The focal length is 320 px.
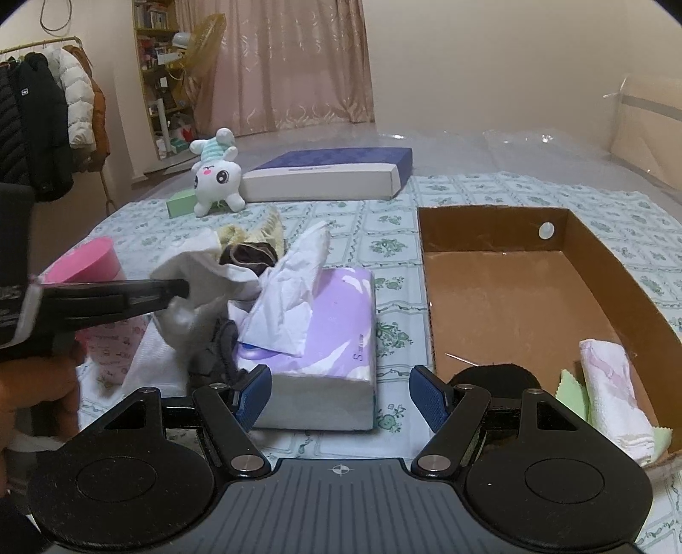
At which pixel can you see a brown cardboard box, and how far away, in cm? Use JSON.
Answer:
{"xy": [605, 273], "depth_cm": 25.4}

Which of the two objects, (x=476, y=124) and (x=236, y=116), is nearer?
(x=476, y=124)

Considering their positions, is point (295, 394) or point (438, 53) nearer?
point (295, 394)

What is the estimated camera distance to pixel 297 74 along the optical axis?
175.4cm

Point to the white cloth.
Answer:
(200,273)

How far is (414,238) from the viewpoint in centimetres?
43.9

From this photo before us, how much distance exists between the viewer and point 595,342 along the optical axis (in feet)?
0.657

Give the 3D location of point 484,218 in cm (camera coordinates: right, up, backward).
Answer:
(17.8, 9.4, -36.0)

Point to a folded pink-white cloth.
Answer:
(614, 392)

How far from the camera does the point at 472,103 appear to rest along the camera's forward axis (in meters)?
1.115

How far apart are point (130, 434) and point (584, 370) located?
0.279m

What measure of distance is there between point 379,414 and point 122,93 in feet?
6.958

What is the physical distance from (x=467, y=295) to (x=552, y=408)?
25.7 cm

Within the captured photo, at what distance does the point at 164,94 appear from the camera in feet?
4.654

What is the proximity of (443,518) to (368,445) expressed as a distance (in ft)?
0.566

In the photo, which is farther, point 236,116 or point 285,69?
point 236,116

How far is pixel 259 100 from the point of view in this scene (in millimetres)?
1883

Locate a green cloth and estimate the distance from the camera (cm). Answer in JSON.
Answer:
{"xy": [571, 396], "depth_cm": 18.9}

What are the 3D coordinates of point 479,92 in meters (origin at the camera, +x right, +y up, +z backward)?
(0.598, 0.872, -1.080)

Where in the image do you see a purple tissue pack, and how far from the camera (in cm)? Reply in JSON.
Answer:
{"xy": [333, 324], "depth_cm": 21.2}

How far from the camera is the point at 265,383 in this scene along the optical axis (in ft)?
0.425

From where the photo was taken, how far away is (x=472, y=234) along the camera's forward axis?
374 millimetres
